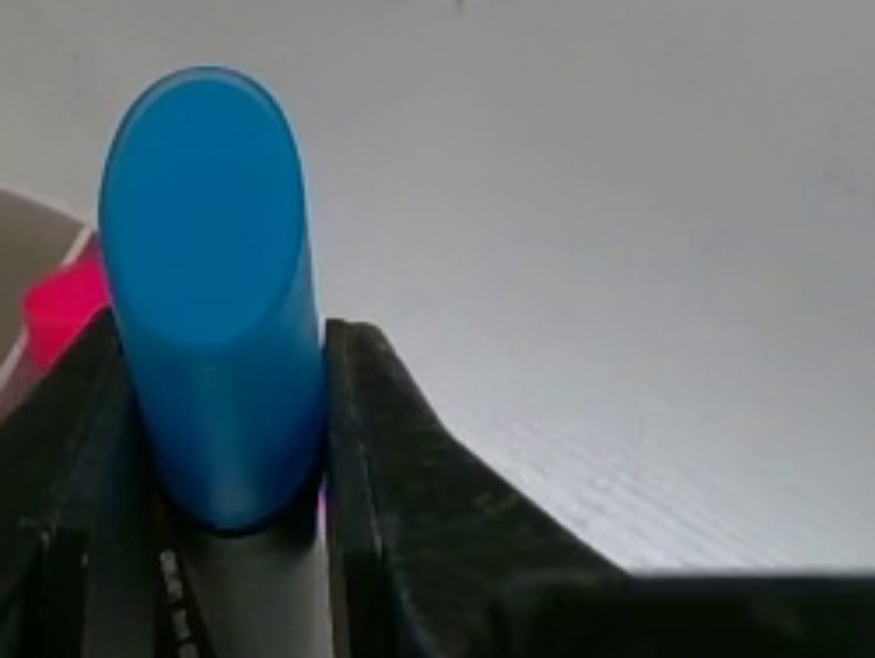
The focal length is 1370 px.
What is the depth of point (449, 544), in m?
0.085
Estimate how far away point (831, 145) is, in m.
0.349
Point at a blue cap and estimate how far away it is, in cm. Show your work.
Position in the image: (208, 260)
Endpoints: (116, 312), (314, 289)
Span in the image = √((314 − 116)² + (312 − 289)²) = 199 px
Physical span ≈ 1.5 cm
Distance = focal length × physical span / span in the image = 1370 × 1.5 / 199 = 10.3 cm
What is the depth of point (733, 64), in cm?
34.8
